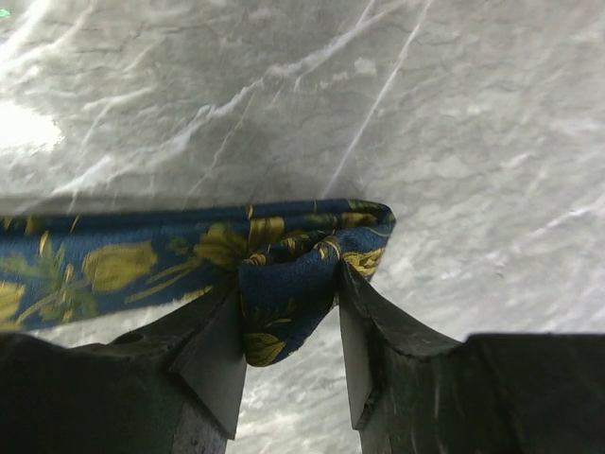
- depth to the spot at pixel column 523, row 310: 29.2 centimeters
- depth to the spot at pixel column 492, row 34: 13.8 centimeters
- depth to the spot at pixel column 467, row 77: 14.4 centimeters
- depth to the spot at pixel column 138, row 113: 10.7 centimeters
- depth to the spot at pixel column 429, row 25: 12.6 centimeters
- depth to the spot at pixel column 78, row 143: 10.5 centimeters
